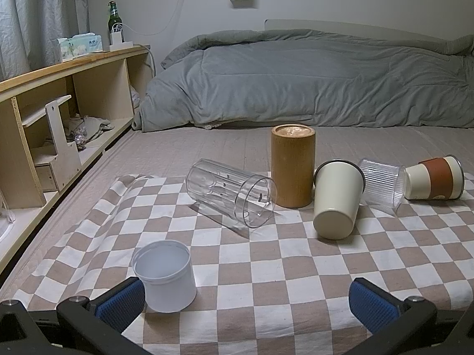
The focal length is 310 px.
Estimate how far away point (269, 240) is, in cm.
41.9
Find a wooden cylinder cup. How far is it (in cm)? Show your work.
Position in the image: (292, 167)
Edges: (293, 124), (293, 208)
Size in pixels = 208 - 124 = 84 px
Real size ≈ 13.3 cm
Depth = focal length · real size / size in pixels = 310 · 13.3 / 84 = 49.1 cm
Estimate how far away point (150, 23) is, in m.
1.232
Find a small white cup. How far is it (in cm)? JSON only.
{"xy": [165, 276], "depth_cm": 29.1}
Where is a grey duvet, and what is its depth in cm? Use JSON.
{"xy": [331, 84], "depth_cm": 107.9}
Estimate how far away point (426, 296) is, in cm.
30.9
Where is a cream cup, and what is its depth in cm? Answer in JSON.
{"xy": [337, 206], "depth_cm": 39.2}
